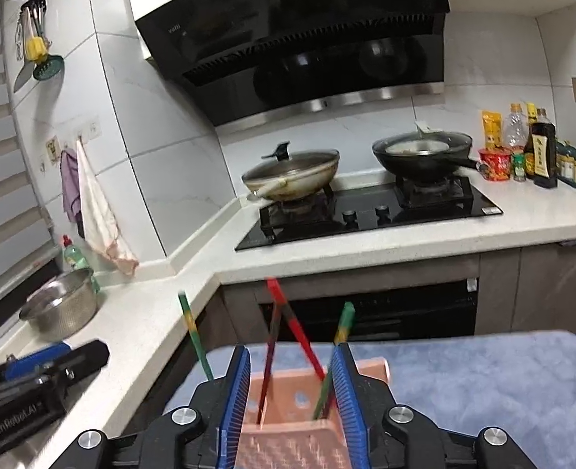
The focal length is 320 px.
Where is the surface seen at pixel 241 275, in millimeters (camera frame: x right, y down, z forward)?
(-121, 105, 817)

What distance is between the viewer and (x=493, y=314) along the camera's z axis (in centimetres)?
72.6

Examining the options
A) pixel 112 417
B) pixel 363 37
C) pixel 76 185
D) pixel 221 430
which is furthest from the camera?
pixel 363 37

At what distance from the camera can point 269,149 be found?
128.3cm

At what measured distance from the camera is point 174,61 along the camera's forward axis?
34.40 inches

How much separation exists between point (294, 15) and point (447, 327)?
975 millimetres

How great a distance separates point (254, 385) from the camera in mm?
303

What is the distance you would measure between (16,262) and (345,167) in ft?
4.13

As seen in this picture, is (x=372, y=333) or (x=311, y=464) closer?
(x=311, y=464)

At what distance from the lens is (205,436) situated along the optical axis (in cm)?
6.8

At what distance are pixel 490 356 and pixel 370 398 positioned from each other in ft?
1.42

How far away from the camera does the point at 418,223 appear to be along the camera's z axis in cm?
78.5

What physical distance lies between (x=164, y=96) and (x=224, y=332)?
781 mm

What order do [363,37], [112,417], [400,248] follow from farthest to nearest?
[363,37], [400,248], [112,417]

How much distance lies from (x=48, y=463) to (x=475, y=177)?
145.5 centimetres

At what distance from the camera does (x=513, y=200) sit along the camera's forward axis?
780mm

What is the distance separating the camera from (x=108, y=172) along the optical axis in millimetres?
789

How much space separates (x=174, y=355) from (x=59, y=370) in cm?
52.8

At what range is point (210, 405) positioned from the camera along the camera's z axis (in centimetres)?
8.1

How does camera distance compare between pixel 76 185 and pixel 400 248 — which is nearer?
pixel 400 248

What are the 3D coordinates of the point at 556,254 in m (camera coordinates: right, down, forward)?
(0.700, 0.024, 0.615)

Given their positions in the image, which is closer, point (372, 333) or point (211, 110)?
point (372, 333)

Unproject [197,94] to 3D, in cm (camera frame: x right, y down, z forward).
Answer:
(-32.8, -52.3, 106.3)
